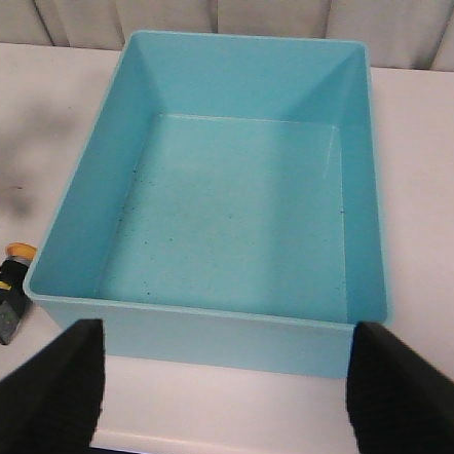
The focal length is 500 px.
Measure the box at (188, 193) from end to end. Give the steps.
True size: about 23.5 cm
Opposite edges: (70, 182), (377, 213)
Apparent size = sqrt((377 - 70)^2 + (213 - 182)^2) = 309 px
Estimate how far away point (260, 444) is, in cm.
37.0
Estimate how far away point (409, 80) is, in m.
0.62
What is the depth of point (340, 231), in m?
0.48
